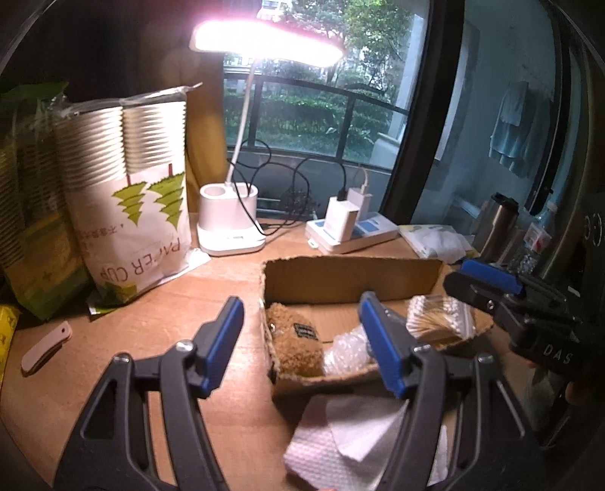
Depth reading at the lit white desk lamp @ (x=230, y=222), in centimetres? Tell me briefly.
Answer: Roughly 33.7 centimetres.
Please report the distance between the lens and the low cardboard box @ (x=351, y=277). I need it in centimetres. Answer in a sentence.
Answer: The depth is 26.6 centimetres.
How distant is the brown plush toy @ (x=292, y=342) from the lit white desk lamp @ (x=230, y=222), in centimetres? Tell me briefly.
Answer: About 21.7 centimetres.
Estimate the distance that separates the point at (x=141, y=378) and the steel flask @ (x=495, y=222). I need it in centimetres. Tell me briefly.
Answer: approx 61.2 centimetres
